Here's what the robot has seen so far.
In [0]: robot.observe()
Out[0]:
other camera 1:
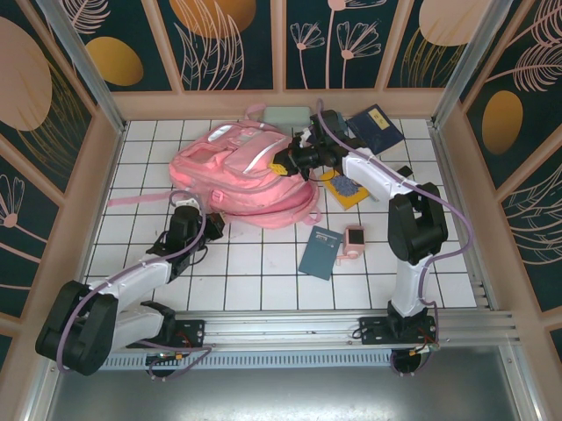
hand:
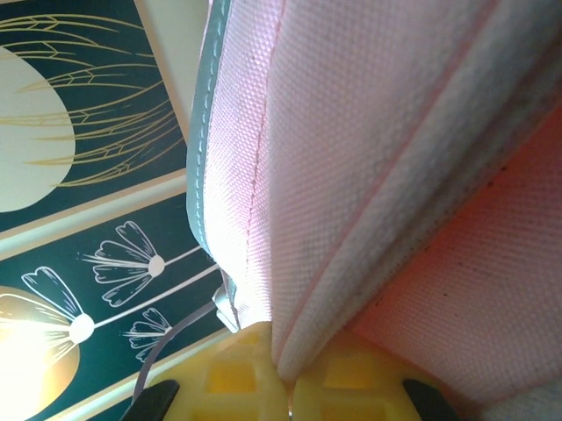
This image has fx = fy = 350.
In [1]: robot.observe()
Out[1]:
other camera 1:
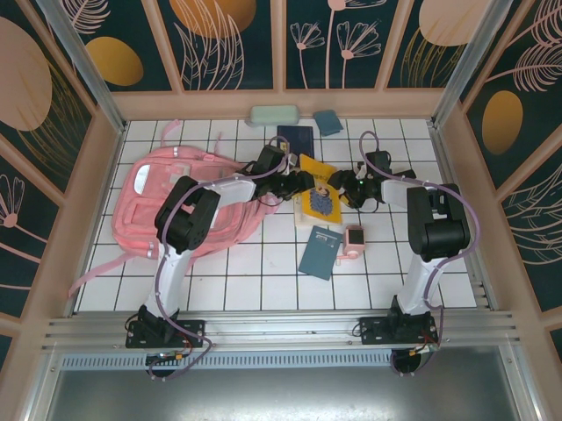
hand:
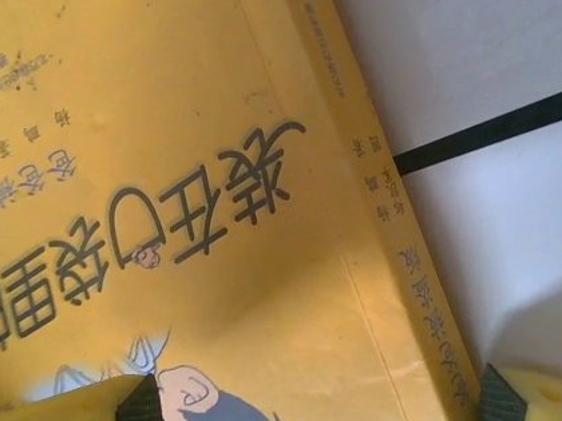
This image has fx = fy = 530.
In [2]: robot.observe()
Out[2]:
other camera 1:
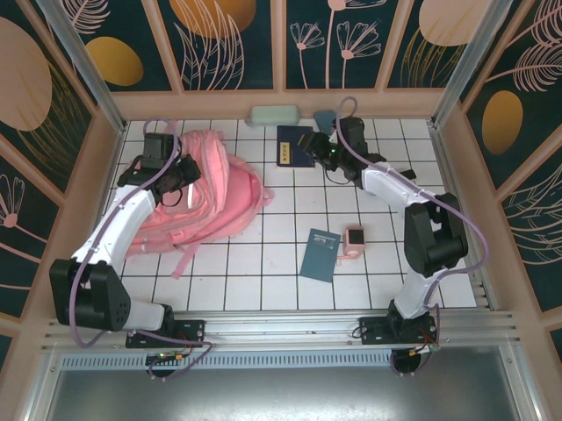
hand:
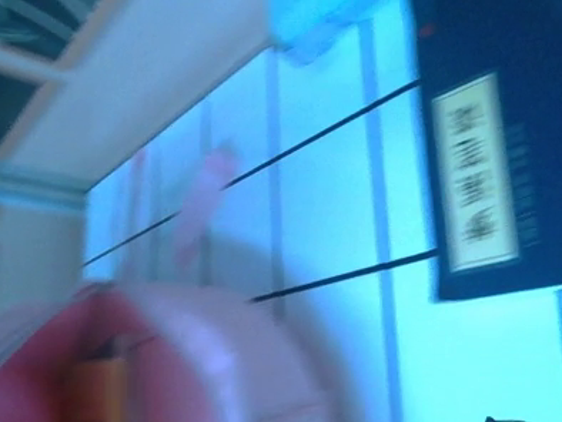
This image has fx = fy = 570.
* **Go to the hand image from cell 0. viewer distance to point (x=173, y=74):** 24in.
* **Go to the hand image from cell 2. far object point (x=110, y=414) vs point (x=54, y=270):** Point (x=54, y=270).
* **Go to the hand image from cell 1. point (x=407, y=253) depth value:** 4in.
